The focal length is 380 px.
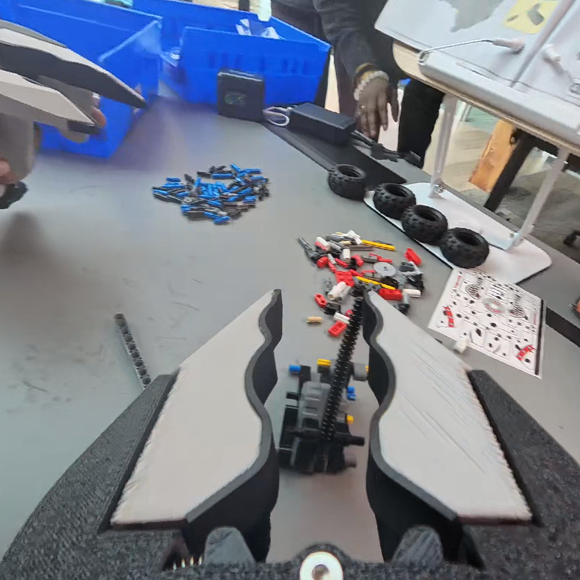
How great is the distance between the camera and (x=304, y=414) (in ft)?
0.639

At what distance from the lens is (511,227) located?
52.5 centimetres

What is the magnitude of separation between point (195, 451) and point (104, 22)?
2.453 feet

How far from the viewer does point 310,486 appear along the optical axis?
0.691ft

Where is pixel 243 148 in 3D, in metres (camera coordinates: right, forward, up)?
(-0.061, 0.582, 0.197)

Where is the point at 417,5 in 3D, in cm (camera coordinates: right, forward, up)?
(14.4, 44.1, 30.7)

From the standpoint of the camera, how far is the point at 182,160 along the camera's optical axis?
52.0cm

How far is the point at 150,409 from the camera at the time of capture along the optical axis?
0.084 m

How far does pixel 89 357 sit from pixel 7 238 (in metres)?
0.158

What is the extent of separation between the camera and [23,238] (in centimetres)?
35.2

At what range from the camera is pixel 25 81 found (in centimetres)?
24.8

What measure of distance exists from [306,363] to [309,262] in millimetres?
133

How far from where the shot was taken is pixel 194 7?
0.787 m

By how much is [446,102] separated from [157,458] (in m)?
0.490

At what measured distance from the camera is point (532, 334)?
347 millimetres

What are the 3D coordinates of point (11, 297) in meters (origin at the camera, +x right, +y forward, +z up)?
(-0.200, 0.297, -0.010)
